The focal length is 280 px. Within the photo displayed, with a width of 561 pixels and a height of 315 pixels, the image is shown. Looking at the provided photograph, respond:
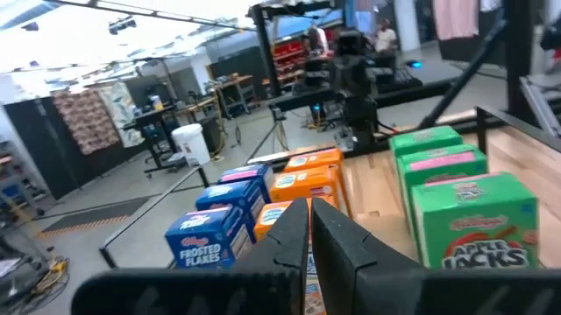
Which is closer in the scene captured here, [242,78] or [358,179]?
[358,179]

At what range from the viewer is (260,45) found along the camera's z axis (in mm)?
1216

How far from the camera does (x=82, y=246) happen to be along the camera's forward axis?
291.4 centimetres

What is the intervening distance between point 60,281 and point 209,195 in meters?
2.876

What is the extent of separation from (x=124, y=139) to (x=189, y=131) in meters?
2.475

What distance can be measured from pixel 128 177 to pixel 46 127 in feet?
4.817

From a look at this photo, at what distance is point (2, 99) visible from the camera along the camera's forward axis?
4.134m

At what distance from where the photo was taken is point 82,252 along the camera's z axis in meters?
2.782

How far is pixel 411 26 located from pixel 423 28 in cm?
34.8

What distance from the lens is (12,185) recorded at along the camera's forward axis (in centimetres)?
428.9

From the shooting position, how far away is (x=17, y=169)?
4.386 metres

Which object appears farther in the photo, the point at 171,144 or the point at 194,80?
the point at 194,80

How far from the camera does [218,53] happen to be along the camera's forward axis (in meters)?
5.277

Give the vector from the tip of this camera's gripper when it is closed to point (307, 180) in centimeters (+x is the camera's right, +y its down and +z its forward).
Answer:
(1.6, 0.3, 20.0)

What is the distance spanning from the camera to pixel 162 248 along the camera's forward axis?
2.408m

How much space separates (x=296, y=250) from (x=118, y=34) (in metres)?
5.945

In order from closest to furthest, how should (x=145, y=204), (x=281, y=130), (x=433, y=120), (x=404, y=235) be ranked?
(x=404, y=235)
(x=433, y=120)
(x=281, y=130)
(x=145, y=204)

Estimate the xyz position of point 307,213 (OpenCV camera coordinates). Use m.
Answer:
(0.008, 0.017, 0.089)

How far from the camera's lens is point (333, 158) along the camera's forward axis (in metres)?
0.353

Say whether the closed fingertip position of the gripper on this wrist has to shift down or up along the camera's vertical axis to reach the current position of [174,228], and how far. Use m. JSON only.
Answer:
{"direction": "down", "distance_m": 0.053}

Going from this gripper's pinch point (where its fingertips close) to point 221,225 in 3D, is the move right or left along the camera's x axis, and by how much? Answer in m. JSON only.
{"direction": "left", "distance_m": 0.071}

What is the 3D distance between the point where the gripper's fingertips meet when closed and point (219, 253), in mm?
203

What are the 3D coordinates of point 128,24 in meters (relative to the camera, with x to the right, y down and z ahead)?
(-2.640, -2.328, 4.798)

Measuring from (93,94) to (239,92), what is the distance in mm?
2802

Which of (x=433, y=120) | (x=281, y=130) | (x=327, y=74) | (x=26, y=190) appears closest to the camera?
(x=327, y=74)

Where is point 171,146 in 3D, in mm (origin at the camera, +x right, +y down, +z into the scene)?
(-1834, -225, 4650)
